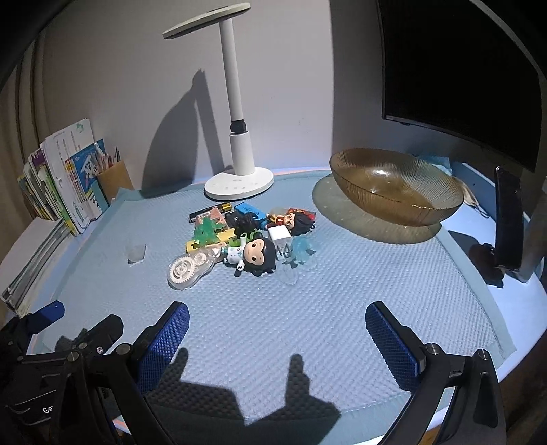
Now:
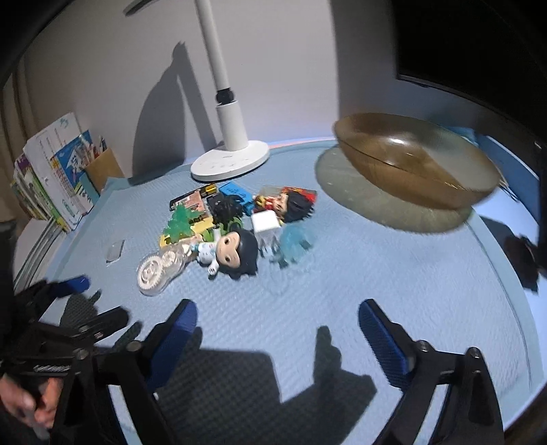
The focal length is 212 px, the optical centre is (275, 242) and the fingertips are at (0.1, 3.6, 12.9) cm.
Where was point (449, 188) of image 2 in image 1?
[422, 209]
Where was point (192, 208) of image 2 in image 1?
[215, 221]
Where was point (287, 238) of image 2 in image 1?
[297, 245]
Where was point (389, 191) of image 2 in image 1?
[372, 213]
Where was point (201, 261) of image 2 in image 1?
[229, 261]
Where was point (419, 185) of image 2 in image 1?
[397, 208]
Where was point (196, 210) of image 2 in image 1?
[219, 222]
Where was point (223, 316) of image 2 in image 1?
[249, 302]
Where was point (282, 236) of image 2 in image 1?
[293, 244]
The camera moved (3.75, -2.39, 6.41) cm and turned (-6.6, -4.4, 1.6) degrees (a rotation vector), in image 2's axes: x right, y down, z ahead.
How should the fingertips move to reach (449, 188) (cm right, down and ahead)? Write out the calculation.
Match in image 1: (422, 209)
Lens distortion: too large to triangulate
Depth: about 14.5 cm
Right of the camera: about 16.5 cm
Down from the camera: about -5.1 cm
Offset = (right, down, depth) - fingertips = (16.5, -5.1, 14.5) - (0.1, 3.6, 12.9) = (16.4, -8.7, 1.6) cm
Between the fingers? no
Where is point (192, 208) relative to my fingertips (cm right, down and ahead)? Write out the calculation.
Match in image 1: (215, 221)
Lens distortion: too large to triangulate
Depth: about 26.5 cm
Right of the camera: about -11.2 cm
Down from the camera: about -4.5 cm
Offset = (right, down, depth) - fingertips = (-11.2, -4.5, 26.5) - (0.1, 3.6, 12.9) = (-11.3, -8.1, 13.6) cm
Between the fingers? no
